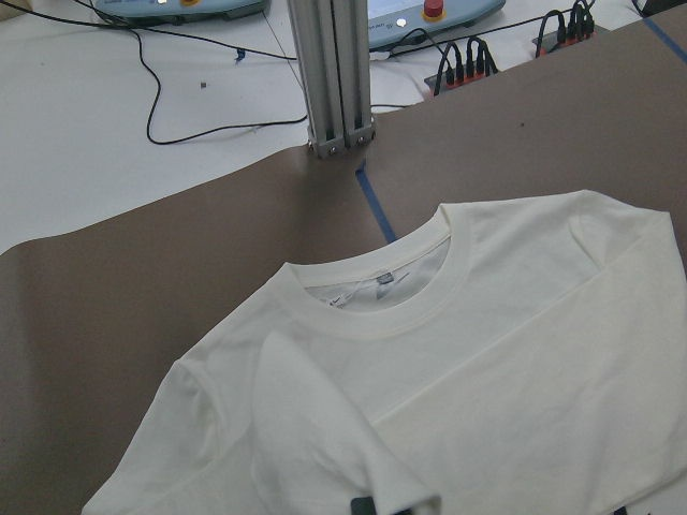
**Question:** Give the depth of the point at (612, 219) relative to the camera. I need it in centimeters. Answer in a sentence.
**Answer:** Seen from the camera, the point at (612, 219) lies at a depth of 47.6 centimetres.

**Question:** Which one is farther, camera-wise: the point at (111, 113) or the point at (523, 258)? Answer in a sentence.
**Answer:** Seen from the camera, of the point at (111, 113) and the point at (523, 258) the further one is the point at (111, 113).

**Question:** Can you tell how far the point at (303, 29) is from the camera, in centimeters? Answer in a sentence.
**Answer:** From where the picture was taken, the point at (303, 29) is about 40.9 centimetres away.

